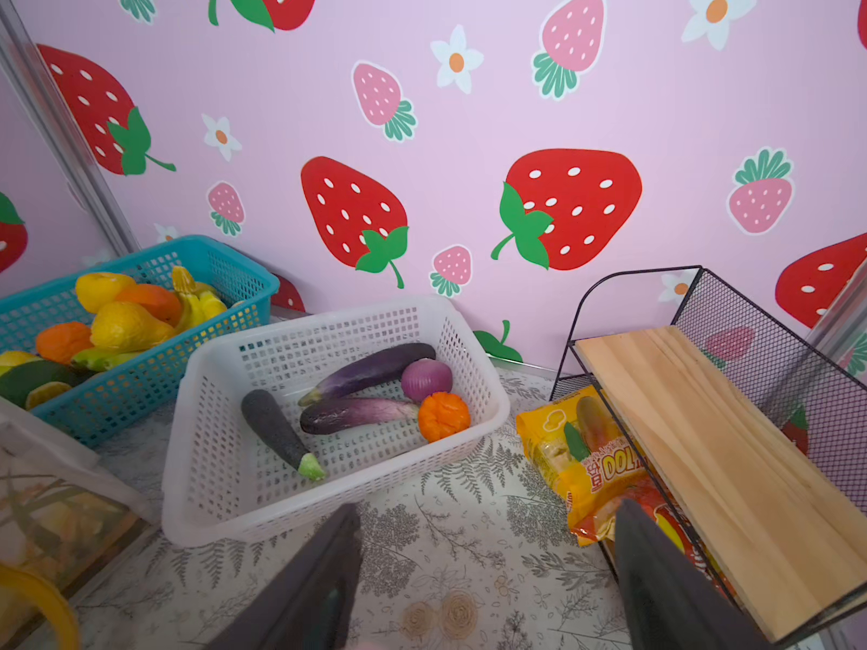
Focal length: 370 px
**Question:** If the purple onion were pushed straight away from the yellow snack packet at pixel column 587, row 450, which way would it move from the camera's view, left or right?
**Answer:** left

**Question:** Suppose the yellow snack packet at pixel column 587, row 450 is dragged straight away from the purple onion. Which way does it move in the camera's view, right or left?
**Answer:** right

